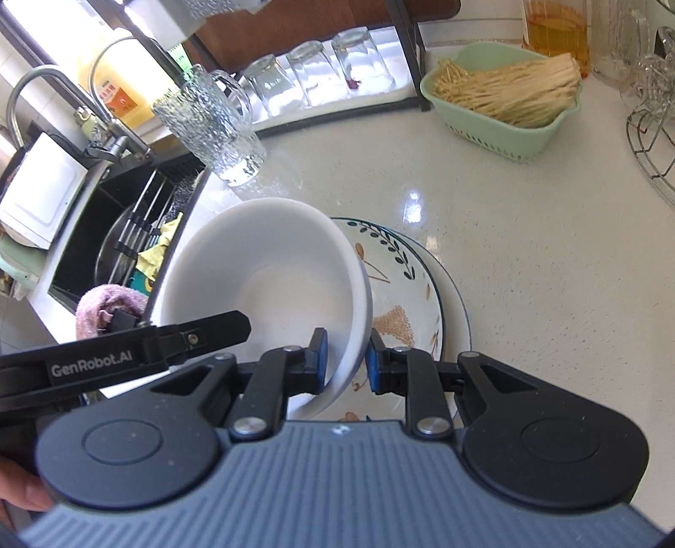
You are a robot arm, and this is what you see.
In this photo, of the spot at pixel (471,28) and the spot at pixel (474,45), the one closer to the camera is the spot at pixel (474,45).
The distance from the camera to the spot at pixel (448,210) is 0.26 meters.
Relative to the camera, the spot at pixel (491,161) sits at a depth of 0.26 meters.
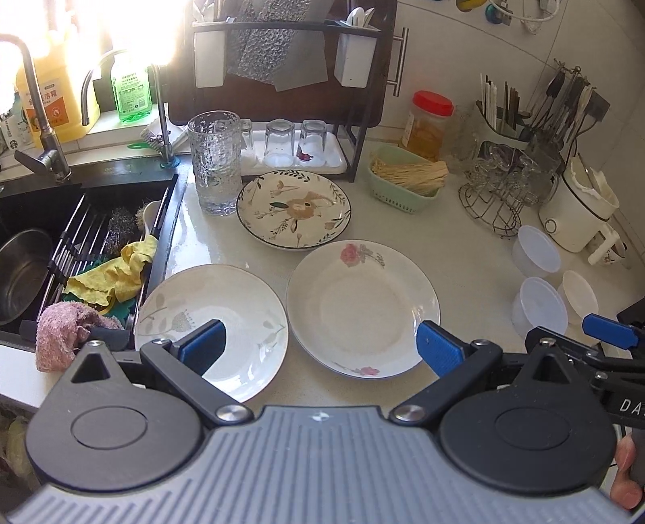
In this photo, of the spot at pixel (272,12) and the spot at pixel (541,371), the one closer to the camera is the spot at pixel (541,371).
The distance from the camera to the spot at pixel (383,367) is 0.33 meters.
Relative to the camera, the spot at pixel (246,362) sits at a depth of 0.33 meters.
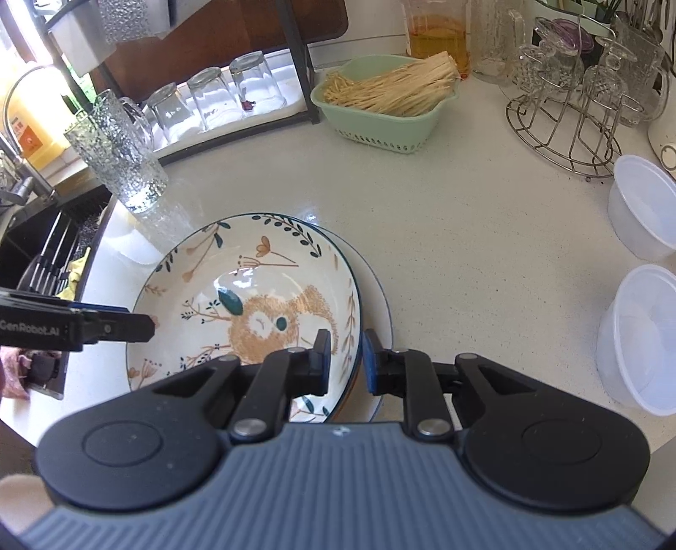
In this photo, of the spot at pixel (83,291) and the spot at pixel (86,375), the one closer to the camera is the spot at pixel (86,375).
The distance from the camera to the spot at pixel (465,97) is 0.36 meters.
Relative to the camera, the spot at pixel (302,281) sits at a depth of 0.22 meters.
